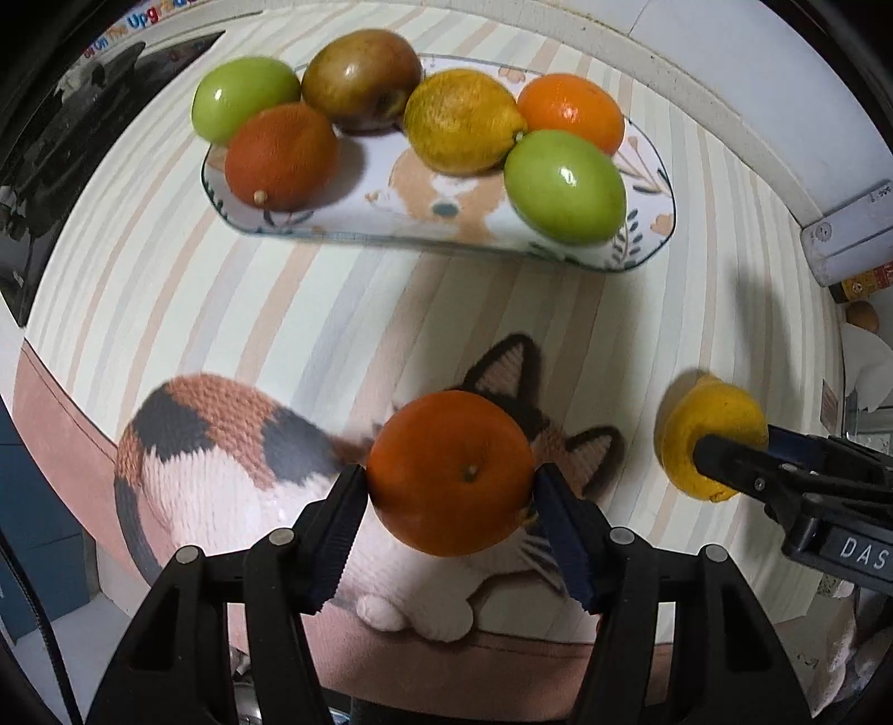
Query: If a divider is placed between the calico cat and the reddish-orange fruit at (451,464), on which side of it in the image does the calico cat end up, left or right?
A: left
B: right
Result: A
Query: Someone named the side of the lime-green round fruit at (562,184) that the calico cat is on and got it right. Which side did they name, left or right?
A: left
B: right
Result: A
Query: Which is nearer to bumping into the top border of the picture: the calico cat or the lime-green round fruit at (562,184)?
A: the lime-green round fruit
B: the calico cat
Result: A
